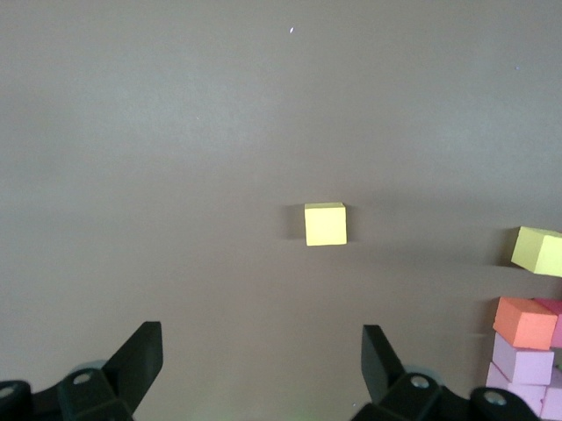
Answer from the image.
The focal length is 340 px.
Q: depth from camera for the spot at pixel (511, 196)
[A] 0.910 m [B] 0.568 m [C] 1.458 m
A: [B] 0.568 m
Q: Which is the more faraway one, the spot at pixel (428, 379) or the spot at pixel (535, 313)?
[A] the spot at pixel (535, 313) [B] the spot at pixel (428, 379)
A: [A] the spot at pixel (535, 313)
Q: What depth would a depth sensor at the camera report for the spot at pixel (325, 345)?
[A] 0.317 m [B] 1.271 m [C] 0.635 m
A: [C] 0.635 m
